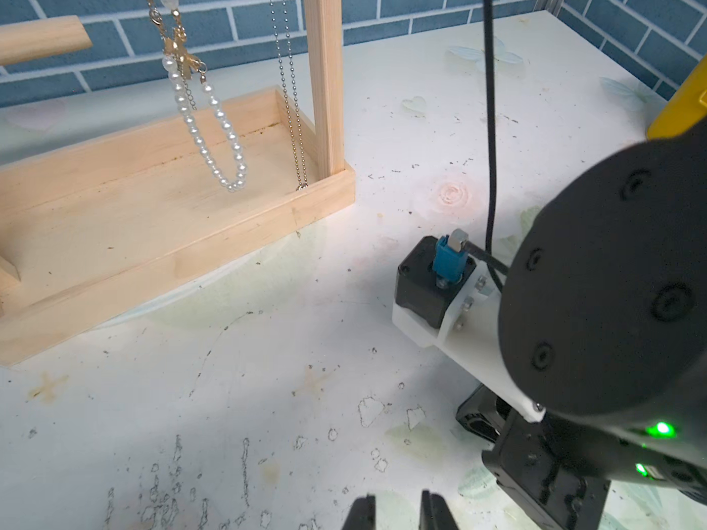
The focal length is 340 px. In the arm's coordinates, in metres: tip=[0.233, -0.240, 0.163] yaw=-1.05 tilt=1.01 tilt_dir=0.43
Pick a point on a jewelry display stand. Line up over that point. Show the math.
Jewelry display stand: pixel (69, 234)
Going straight down, the gripper lands at: (365, 512)
Error right in the image ~ -0.264 m
Error up in the image ~ 0.197 m
Image right, in the arm's axes = (cos(yaw), sin(yaw)) = (cos(-1.05), sin(-1.05)) = (0.498, -0.867)
Image up, in the arm's axes = (-sin(yaw), cos(yaw)) = (0.867, 0.498)
Move = error right * image right + error up * image up = -0.264 * (0.498, -0.867) + 0.197 * (0.867, 0.498) = (0.039, 0.327) m
Goal = tip + move = (0.233, -0.240) + (0.039, 0.327) = (0.272, 0.087) m
Distance to move = sqrt(0.039**2 + 0.327**2) = 0.329 m
Lined up before the move (within 0.02 m)? 0.329 >= 0.02, so no
